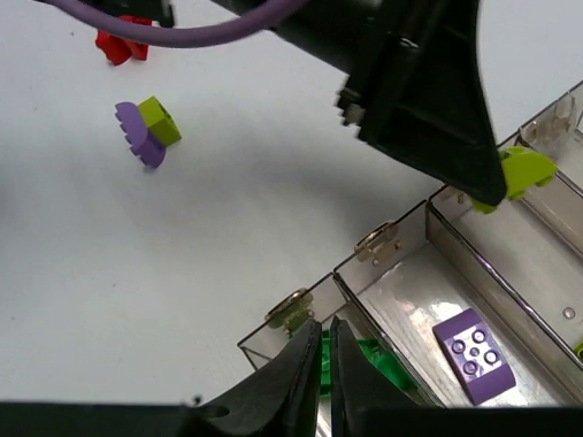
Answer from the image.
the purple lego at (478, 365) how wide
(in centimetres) I'd estimate 3.4 cm.
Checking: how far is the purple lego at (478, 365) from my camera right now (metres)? Approximately 0.304 m.
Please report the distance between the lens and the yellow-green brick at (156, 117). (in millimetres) It's 414 mm away.
